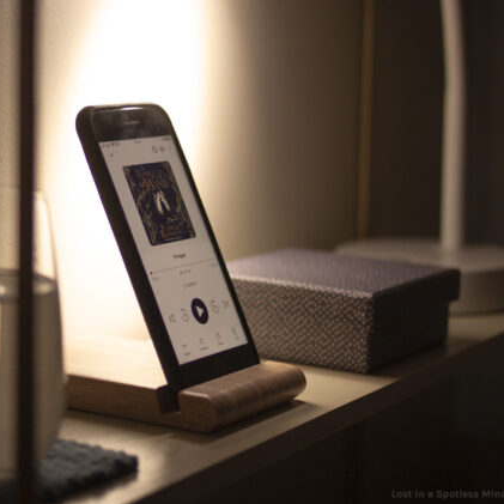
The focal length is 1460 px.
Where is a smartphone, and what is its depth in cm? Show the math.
Location: (165, 243)
Edges: (113, 107), (218, 375)
Span in pixels = sqrt((218 - 113)**2 + (375 - 107)**2) = 288 px
Physical span ~ 13.4 cm
Distance = focal length * physical span / span in pixels = 1460 * 13.4 / 288 = 67.9 cm
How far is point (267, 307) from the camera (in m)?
0.76
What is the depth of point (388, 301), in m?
0.73
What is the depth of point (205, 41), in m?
0.84
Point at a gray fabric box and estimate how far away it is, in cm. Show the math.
Location: (342, 307)
Edges: (240, 299), (445, 314)
Span in pixels = sqrt((445 - 240)**2 + (314 - 299)**2) = 206 px
Physical span ~ 10.6 cm
Distance = focal length * physical span / span in pixels = 1460 * 10.6 / 206 = 75.1 cm
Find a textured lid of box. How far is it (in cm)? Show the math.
Location: (354, 279)
Edges: (230, 262), (457, 293)
Span in pixels = sqrt((457 - 230)**2 + (293 - 262)**2) = 229 px
Physical span ~ 12.1 cm
Distance = focal length * physical span / span in pixels = 1460 * 12.1 / 229 = 77.1 cm
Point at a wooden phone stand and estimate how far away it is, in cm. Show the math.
Location: (151, 395)
Edges: (70, 376), (299, 393)
Span in pixels = sqrt((299 - 70)**2 + (393 - 376)**2) = 230 px
Physical span ~ 10.3 cm
Distance = focal length * physical span / span in pixels = 1460 * 10.3 / 230 = 65.4 cm
